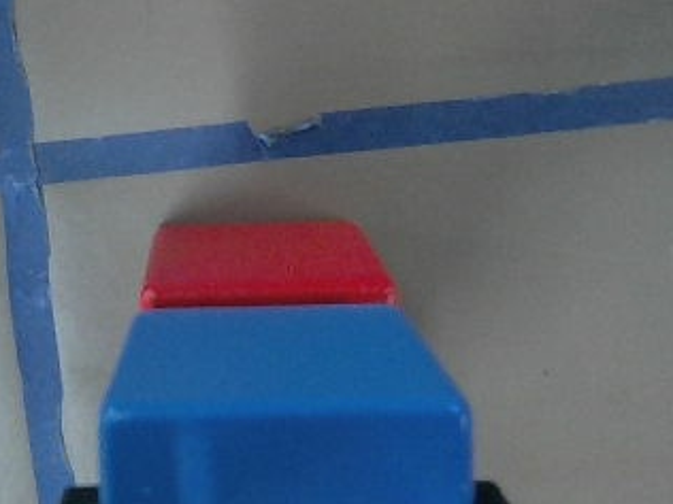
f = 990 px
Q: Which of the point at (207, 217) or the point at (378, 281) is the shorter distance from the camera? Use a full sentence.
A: Looking at the point at (207, 217) and the point at (378, 281), the camera sits closer to the point at (378, 281).
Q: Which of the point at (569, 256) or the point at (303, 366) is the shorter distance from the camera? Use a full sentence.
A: Looking at the point at (569, 256) and the point at (303, 366), the camera sits closer to the point at (303, 366).
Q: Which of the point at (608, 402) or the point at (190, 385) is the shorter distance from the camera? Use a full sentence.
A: Looking at the point at (608, 402) and the point at (190, 385), the camera sits closer to the point at (190, 385).
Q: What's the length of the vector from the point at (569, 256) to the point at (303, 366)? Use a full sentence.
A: Between the point at (569, 256) and the point at (303, 366), the distance is 0.111 meters.
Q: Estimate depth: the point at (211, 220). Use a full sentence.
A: From where the picture was taken, the point at (211, 220) is about 0.230 meters away.
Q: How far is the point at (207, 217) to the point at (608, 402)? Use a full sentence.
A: The segment joining the point at (207, 217) and the point at (608, 402) has a length of 0.108 meters.
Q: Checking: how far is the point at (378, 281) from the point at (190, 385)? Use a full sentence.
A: Going straight from the point at (378, 281) to the point at (190, 385) covers 0.057 meters.
